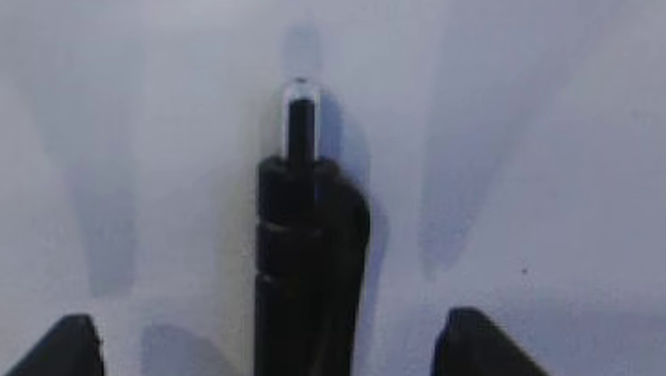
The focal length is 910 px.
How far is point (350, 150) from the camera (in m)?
0.130
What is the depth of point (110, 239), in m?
0.132
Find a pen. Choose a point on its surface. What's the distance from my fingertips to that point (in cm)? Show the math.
Where the fingertips would meet: pixel (265, 338), depth ~ 12.1 cm
Pen: pixel (313, 215), depth ~ 12.3 cm
Ahead = object depth - fingertip depth = 12.3 - 12.1 = 0.2 cm
Right of the fingertips ~ 0.7 cm
Down from the fingertips ~ -1.6 cm
Straight-line distance = sqrt(ahead**2 + right**2 + down**2) = sqrt(0.2**2 + 0.7**2 + (-1.6)**2) = 1.8 cm
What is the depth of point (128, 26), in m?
0.125
